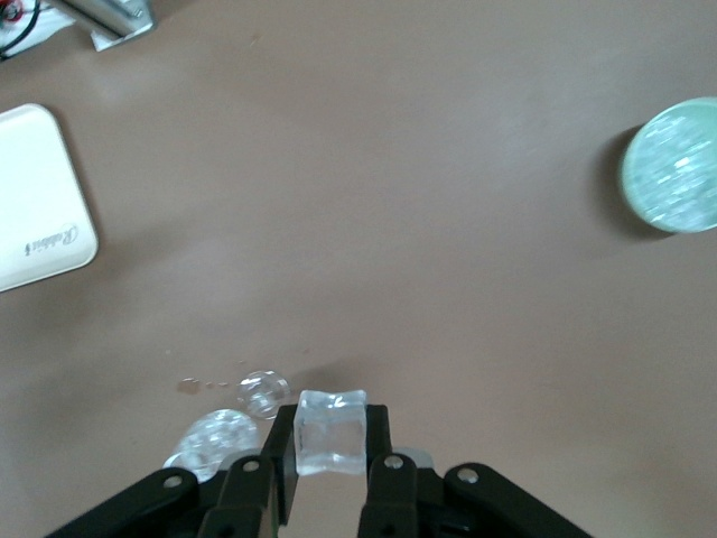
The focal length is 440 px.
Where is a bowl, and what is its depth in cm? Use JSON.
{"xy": [668, 174], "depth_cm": 46.9}
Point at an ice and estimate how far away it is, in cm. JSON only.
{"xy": [329, 420], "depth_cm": 14.6}
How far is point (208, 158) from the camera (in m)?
0.56
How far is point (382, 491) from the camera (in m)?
0.10
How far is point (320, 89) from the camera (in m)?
0.53
